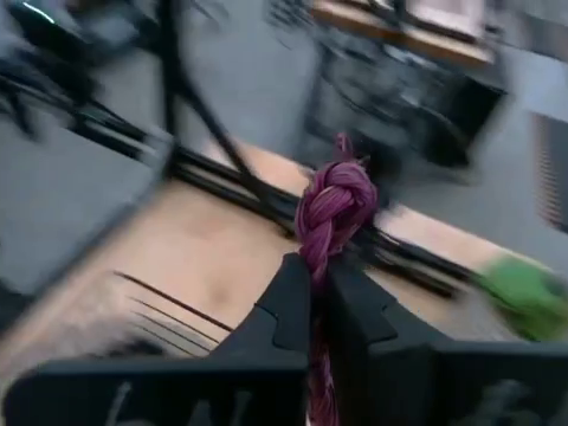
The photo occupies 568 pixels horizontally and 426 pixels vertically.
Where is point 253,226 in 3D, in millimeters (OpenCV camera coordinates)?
(-58, 26, 730)

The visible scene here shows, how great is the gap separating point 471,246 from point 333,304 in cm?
78.6

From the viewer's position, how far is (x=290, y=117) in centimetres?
218.9

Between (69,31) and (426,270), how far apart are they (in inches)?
30.75

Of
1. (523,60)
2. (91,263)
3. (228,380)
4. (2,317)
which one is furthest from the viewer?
(523,60)

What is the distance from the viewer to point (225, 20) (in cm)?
296.6

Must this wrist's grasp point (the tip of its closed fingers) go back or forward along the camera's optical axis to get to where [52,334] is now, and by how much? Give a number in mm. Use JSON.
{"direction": "forward", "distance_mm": 414}

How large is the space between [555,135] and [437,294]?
3.081 meters

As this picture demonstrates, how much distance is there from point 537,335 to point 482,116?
1.817 m

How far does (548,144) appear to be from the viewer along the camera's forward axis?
2.902 m

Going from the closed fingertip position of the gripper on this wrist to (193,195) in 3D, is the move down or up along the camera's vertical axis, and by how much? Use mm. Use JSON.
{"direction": "up", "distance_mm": 52}

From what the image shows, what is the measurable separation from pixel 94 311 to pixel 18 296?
0.111 m

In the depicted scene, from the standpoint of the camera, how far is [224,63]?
8.316 feet

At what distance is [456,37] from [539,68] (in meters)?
3.364

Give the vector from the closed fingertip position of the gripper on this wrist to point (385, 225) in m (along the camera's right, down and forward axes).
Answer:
(0.193, 0.007, 0.659)

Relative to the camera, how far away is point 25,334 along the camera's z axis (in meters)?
0.518

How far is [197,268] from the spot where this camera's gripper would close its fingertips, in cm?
55.9

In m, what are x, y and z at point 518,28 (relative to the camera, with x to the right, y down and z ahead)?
(2.584, -2.026, 4.232)

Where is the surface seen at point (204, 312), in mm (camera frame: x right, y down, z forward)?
(-123, 154, 587)

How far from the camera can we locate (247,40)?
281.3 cm

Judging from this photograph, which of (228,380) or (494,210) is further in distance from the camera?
(494,210)

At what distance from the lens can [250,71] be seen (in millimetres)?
2496

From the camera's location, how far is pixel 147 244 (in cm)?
65.8

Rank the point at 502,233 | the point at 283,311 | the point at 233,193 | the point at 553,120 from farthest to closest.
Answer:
the point at 553,120 > the point at 502,233 > the point at 233,193 > the point at 283,311

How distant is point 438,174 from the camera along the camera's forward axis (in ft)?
7.919

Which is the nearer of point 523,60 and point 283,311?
point 283,311

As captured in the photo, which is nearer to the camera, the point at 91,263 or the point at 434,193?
the point at 91,263
